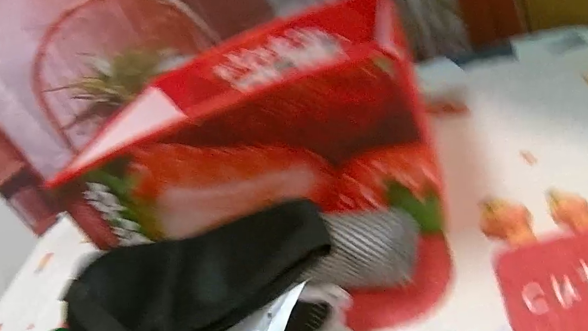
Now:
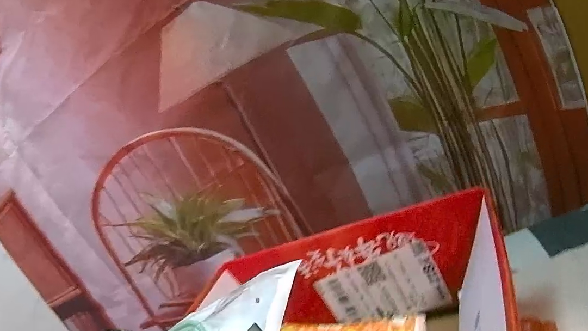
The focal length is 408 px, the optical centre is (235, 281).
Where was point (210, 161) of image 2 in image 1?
[145, 16]
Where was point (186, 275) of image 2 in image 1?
hidden
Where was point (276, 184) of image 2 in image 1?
[206, 33]
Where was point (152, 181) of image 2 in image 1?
[90, 41]
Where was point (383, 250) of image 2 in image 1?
[291, 44]
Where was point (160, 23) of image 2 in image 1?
out of view
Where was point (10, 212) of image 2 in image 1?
out of view
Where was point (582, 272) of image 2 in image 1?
[493, 77]
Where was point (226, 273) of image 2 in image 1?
[155, 89]
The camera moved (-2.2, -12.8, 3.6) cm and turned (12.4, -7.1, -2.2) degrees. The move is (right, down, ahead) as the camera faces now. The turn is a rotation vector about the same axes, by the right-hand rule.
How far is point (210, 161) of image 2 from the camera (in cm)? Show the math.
Same point in image 1: (145, 16)
Lens distortion: too large to triangulate
Depth ~ 64.2 cm
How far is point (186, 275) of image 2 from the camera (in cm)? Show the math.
Same point in image 1: hidden, so can't triangulate
Depth ~ 80.7 cm
